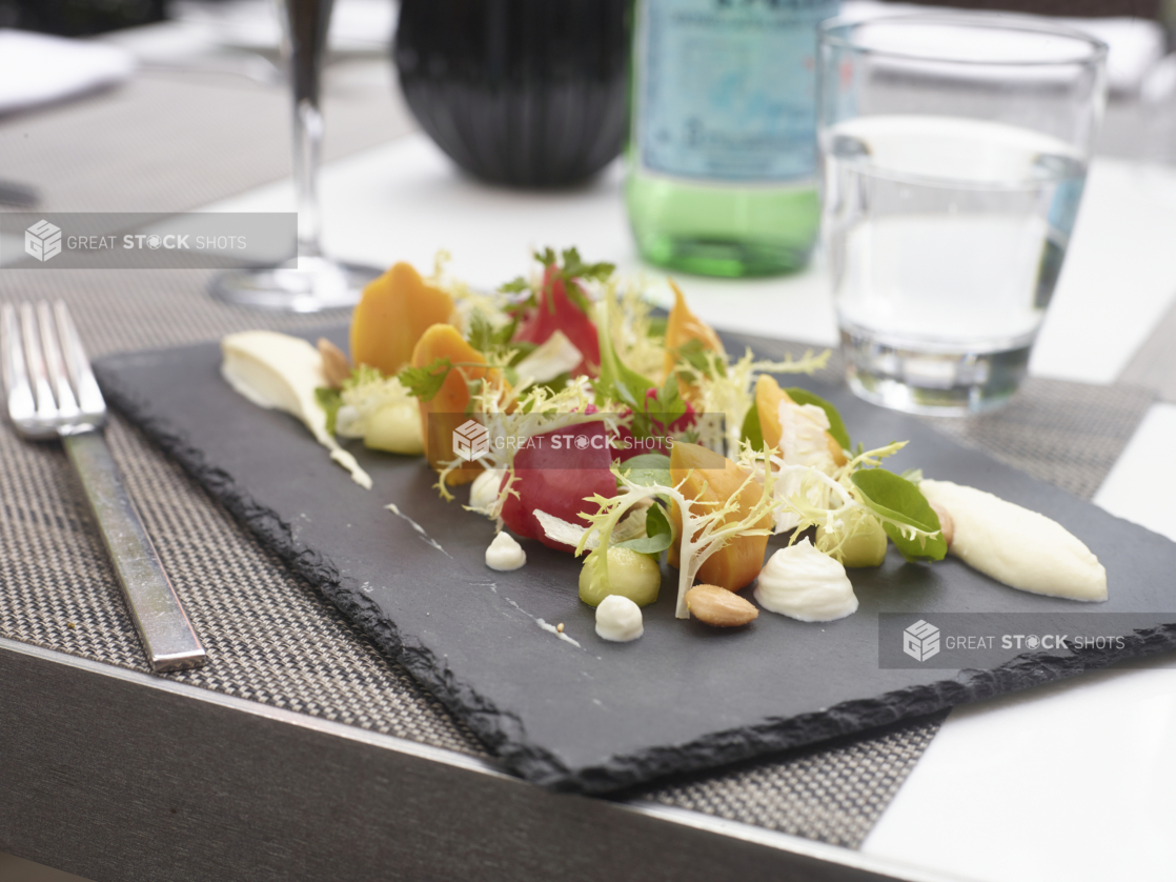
Prompt: Okay, and how long is the clear drinking glass at pixel (952, 194)?
A. 10.3 cm
B. 5.3 cm
C. 20.0 cm
Response: A. 10.3 cm

Prompt: What width must the gripper clear to close on the wine glass stem at pixel (307, 176) in cm?
Response: 0.7 cm

Prompt: i need the depth for the golden beet slice at pixel (448, 395)
A. 80.1 cm
B. 162.5 cm
C. 39.5 cm
D. 329.4 cm
Response: C. 39.5 cm

Prompt: What depth would a depth sensor at the camera report for the wine glass base?
A. 55.7 cm
B. 199.0 cm
C. 105.3 cm
D. 376.1 cm
Response: A. 55.7 cm

